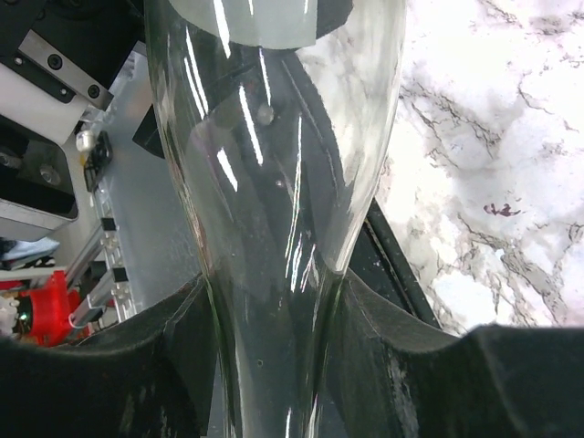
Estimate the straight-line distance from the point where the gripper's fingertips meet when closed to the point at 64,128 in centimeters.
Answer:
11.4

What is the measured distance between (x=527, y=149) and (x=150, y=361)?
0.302 metres

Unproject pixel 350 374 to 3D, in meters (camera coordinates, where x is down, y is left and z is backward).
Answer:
(0.044, -0.016, -0.102)

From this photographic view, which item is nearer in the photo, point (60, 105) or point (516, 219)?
point (60, 105)

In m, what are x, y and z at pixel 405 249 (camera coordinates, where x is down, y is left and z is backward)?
(0.026, -0.104, -0.335)

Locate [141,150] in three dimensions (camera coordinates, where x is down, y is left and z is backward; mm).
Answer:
(-138, 295, -686)

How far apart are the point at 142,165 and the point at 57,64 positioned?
57.9 cm

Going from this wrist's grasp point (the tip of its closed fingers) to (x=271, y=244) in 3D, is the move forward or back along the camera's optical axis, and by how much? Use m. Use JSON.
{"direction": "back", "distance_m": 0.034}

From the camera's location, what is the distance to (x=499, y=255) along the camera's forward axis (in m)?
0.283

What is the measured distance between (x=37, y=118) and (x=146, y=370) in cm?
13.6

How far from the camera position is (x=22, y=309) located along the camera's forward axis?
0.828m

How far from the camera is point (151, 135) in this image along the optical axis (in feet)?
0.562

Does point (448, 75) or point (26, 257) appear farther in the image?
point (26, 257)

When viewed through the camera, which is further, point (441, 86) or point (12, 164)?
point (441, 86)

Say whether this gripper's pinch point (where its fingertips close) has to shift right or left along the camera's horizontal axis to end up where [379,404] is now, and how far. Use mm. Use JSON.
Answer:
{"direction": "right", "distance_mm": 22}

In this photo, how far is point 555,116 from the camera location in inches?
10.23

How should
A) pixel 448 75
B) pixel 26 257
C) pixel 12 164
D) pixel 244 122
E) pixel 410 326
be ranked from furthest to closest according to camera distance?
1. pixel 26 257
2. pixel 448 75
3. pixel 12 164
4. pixel 244 122
5. pixel 410 326

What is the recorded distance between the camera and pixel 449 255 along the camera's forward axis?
30.8 cm

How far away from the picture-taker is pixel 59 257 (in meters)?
1.823

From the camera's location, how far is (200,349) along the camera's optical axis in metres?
0.097

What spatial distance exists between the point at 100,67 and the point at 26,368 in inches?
6.26

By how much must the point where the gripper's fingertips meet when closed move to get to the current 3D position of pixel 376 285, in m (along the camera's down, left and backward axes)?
(0.044, -0.087, -0.206)

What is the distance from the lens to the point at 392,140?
1.131 ft

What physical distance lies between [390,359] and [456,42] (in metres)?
0.329

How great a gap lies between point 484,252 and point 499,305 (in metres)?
0.043

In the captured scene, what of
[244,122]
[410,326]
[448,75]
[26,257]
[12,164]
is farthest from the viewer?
[26,257]

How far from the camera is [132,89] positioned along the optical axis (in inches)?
28.30
